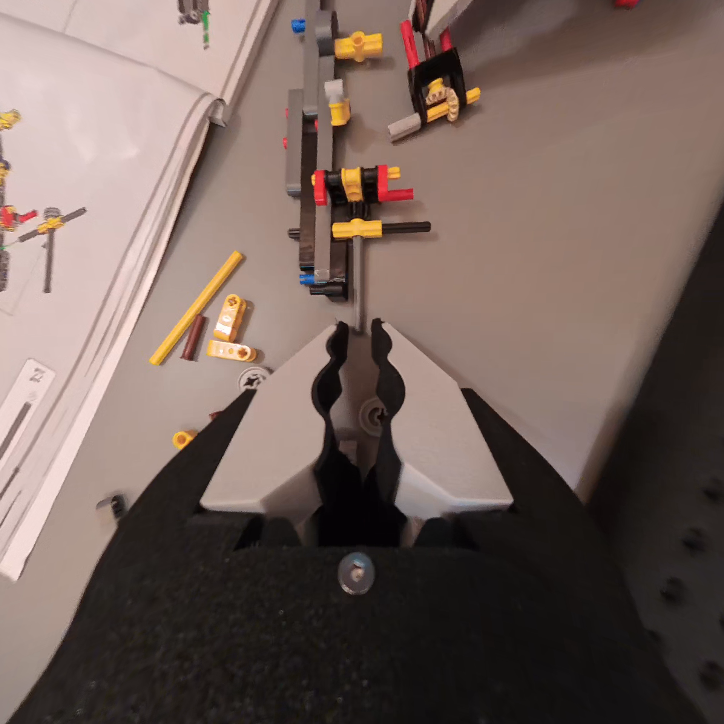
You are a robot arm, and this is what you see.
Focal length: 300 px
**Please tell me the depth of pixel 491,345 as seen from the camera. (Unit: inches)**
Maybe 5.9 inches.

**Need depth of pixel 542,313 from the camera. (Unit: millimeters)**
It's 149 millimeters away.

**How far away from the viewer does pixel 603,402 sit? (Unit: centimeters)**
Depth: 14.5 centimeters.

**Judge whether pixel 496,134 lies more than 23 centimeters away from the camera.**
no

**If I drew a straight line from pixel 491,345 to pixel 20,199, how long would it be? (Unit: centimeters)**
Roughly 25.6 centimeters.

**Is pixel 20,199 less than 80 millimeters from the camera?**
no

